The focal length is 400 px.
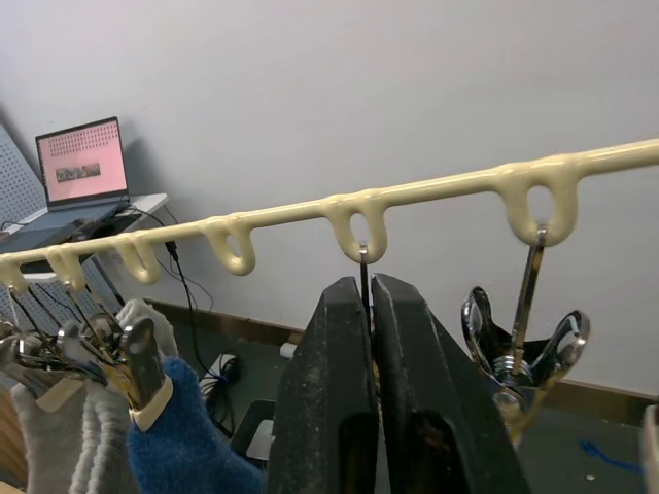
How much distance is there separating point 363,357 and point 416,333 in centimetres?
1.1

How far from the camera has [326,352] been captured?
0.069 m

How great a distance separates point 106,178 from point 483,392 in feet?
4.084

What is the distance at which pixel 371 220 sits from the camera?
0.354 ft

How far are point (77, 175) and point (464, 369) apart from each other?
4.358 ft

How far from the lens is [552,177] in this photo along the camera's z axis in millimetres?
95

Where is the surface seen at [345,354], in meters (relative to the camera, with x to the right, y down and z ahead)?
(0.003, 0.018, 0.068)

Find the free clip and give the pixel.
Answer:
[521,350]

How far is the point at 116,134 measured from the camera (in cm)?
106.7

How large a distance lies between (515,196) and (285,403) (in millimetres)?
74

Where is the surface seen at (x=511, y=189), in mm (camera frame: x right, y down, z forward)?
(44, -14, 99)

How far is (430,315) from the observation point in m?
0.078

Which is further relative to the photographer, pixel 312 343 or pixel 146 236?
pixel 146 236

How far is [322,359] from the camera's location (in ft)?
0.222

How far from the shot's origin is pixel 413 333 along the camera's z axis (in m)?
0.072

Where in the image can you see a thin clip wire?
(362,266)

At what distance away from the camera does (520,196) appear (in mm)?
99
